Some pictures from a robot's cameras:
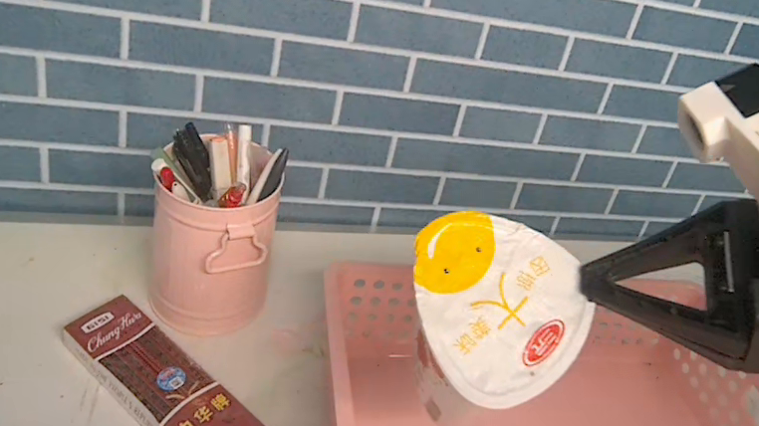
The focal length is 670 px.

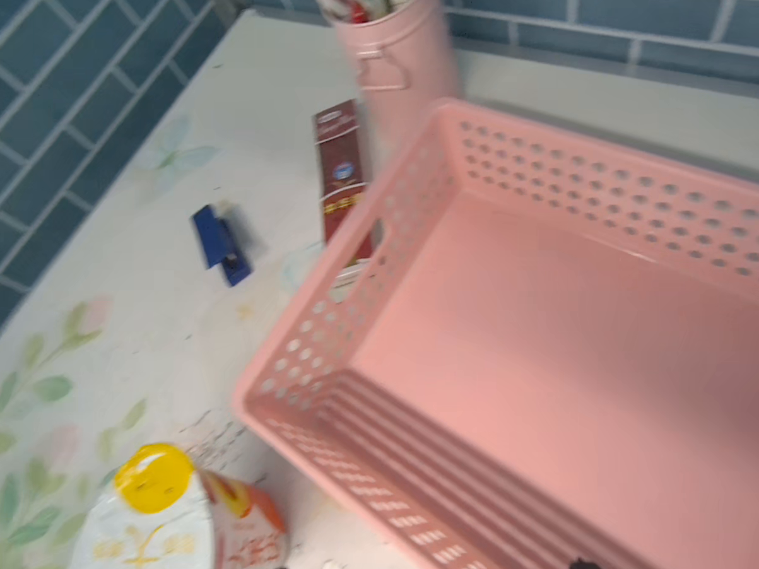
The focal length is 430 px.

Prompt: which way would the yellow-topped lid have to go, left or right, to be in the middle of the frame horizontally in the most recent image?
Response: right

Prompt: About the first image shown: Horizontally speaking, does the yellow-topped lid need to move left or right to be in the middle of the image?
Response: left

